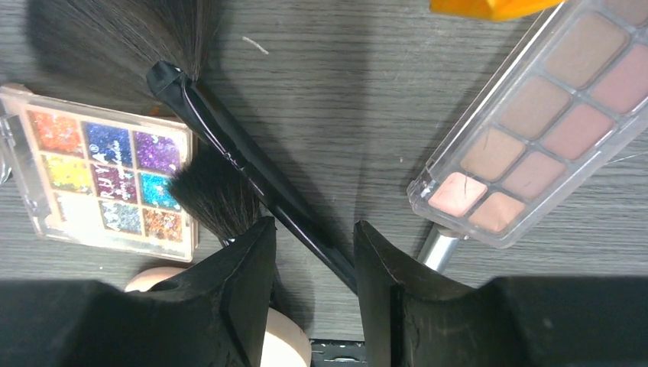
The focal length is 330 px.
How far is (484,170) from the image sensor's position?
13.0 centimetres

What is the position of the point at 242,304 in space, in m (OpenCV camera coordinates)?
(-0.019, 0.029, 0.083)

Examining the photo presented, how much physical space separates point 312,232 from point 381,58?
79 mm

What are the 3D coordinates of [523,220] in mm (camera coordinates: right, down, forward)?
(87, 14, 141)

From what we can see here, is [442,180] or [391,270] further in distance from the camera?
[442,180]

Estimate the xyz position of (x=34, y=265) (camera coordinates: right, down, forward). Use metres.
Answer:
(-0.158, 0.043, 0.181)

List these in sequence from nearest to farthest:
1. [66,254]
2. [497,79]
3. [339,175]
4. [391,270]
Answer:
[391,270]
[497,79]
[339,175]
[66,254]

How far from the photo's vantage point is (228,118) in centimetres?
12.3

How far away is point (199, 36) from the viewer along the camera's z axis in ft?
0.345

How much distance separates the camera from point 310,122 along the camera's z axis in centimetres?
12.7

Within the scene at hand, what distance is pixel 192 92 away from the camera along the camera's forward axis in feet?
0.373

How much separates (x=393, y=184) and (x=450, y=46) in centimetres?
5.7

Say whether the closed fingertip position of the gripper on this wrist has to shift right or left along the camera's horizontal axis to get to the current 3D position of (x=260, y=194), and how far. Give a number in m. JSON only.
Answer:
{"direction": "left", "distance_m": 0.022}

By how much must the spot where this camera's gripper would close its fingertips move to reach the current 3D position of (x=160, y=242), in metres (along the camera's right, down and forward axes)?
(-0.073, 0.008, 0.007)

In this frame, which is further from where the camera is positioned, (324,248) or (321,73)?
(324,248)

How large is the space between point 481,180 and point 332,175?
0.198 feet

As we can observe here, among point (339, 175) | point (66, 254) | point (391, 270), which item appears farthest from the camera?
point (66, 254)

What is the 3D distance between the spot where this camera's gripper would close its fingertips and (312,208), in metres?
0.009

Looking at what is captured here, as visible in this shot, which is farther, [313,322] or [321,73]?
[313,322]

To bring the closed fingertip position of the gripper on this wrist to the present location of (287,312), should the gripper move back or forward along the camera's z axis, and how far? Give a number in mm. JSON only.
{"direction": "forward", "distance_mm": 47}

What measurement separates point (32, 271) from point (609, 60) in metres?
0.281

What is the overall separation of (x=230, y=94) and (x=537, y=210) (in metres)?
0.133

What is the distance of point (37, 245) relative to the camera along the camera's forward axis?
17.1 cm

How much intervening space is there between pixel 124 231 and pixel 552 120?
18.4cm

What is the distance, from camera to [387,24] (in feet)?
0.351

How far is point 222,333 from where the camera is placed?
0.067 meters

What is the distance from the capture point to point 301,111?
0.125 metres
